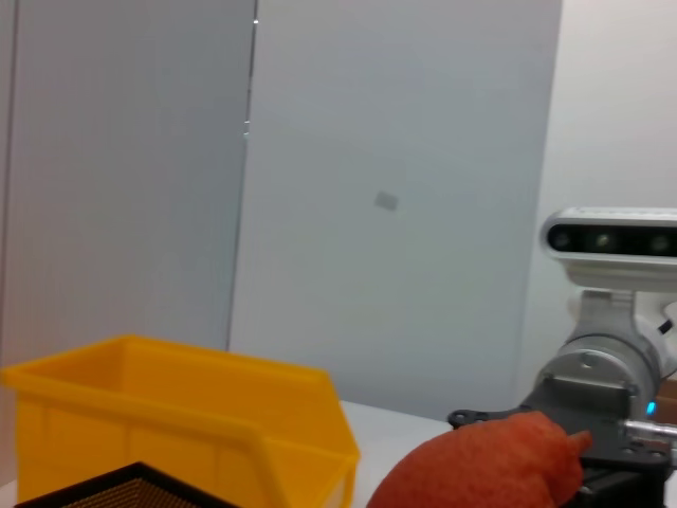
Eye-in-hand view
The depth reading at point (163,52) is 66.4 cm.
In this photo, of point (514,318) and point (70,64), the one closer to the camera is point (70,64).
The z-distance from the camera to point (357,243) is 87.6 cm.
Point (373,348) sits 88.7 cm from the camera.
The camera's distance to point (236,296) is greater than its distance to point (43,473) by 45.7 cm.
